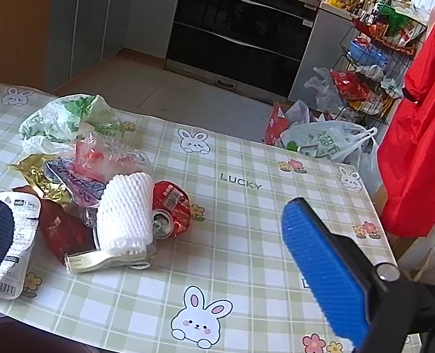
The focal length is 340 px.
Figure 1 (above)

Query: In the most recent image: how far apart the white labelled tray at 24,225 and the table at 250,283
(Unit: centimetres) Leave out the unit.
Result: 35.7
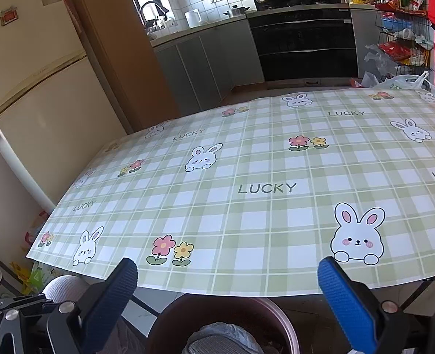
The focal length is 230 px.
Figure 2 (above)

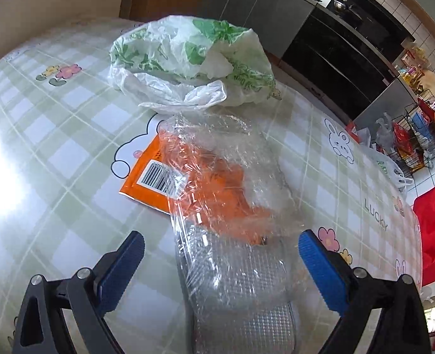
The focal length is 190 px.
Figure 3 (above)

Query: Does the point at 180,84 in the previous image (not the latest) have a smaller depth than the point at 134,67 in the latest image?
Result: Nope.
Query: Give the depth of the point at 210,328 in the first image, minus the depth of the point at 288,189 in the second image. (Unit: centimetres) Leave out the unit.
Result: 10.4
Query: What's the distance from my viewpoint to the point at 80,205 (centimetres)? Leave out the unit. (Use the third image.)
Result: 12.6
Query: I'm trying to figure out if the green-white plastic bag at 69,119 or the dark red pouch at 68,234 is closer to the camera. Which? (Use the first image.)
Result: dark red pouch
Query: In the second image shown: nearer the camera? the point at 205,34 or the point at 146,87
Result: point at 146,87
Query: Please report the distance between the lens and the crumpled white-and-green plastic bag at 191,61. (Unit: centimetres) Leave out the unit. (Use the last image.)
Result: 16.6
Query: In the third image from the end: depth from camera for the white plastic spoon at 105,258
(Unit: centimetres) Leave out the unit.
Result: 44.7
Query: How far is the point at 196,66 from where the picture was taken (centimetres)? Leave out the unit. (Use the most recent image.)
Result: 17.1
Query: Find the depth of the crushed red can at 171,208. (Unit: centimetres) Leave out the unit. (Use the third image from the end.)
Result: 54.6
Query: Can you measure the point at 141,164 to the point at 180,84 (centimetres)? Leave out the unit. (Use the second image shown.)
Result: 103.2
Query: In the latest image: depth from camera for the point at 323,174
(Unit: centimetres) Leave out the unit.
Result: 24.2
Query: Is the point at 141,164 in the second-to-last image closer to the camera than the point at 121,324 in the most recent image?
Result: Nope.
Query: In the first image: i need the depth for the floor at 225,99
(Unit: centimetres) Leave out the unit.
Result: 219.6
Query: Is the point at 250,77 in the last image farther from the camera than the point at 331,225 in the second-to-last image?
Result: Nope.
